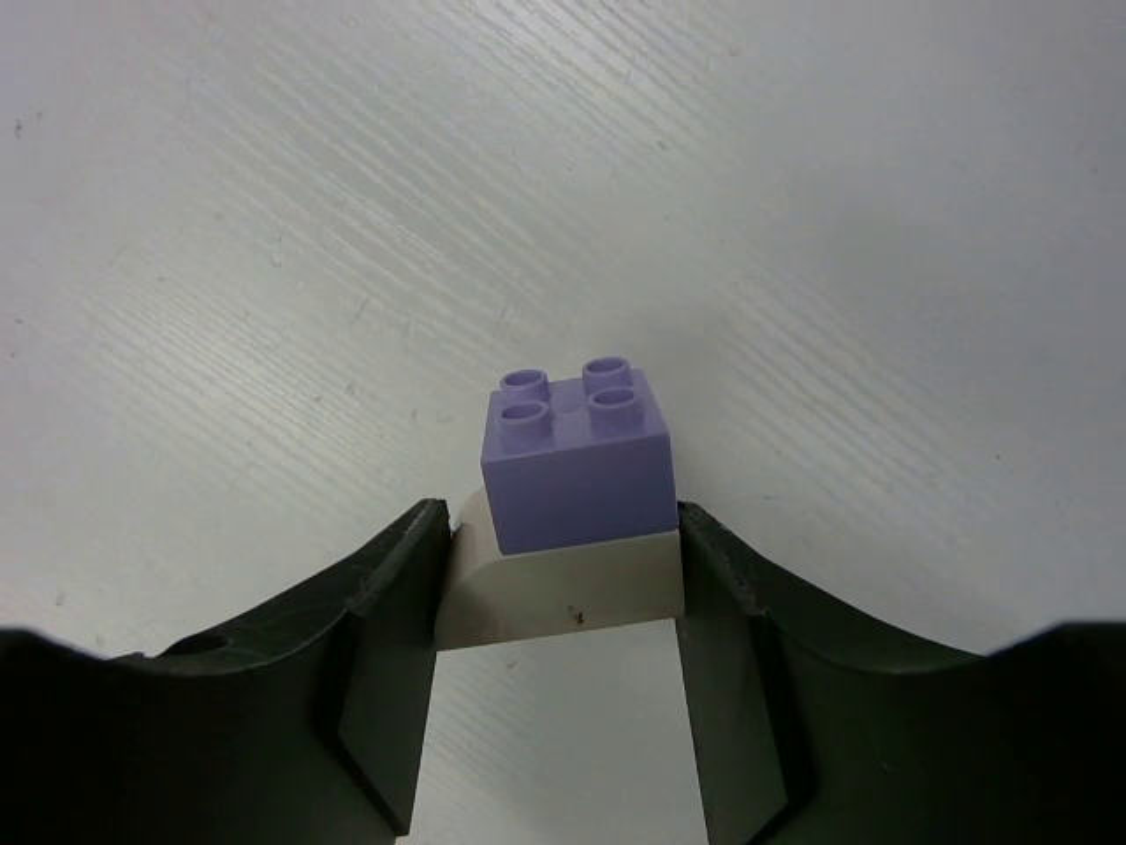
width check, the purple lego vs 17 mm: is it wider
yep
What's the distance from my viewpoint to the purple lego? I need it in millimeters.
roughly 113 mm
